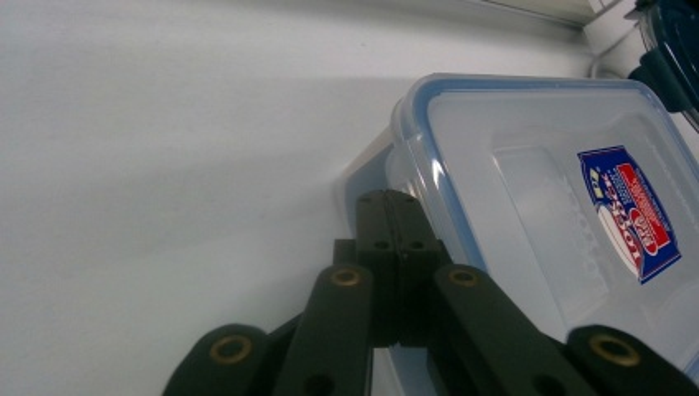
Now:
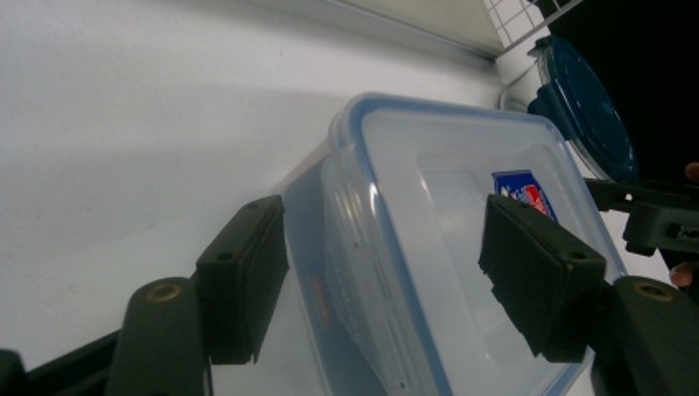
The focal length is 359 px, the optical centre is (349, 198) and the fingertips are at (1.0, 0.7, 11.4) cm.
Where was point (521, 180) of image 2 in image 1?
[614, 159]
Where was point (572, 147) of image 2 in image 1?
[685, 118]
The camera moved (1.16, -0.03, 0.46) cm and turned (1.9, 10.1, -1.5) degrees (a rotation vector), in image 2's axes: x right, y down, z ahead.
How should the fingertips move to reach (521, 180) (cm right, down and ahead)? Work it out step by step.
In image 1: (614, 159)
Lens distortion: too large to triangulate
Depth by eye: about 17.9 cm
Right of the camera = (x - centre x) * depth / focal length = (521 - 349) * 17.9 / 359 = 8.6 cm
Down from the camera = (y - centre y) * depth / focal length = (180 - 198) * 17.9 / 359 = -0.9 cm
Offset = (right, down, depth) - fingertips = (8.6, -0.9, 17.9) - (1.0, 0.7, 11.4) = (7.6, -1.6, 6.5) cm
If I closed now, would that point be between the fingertips? no
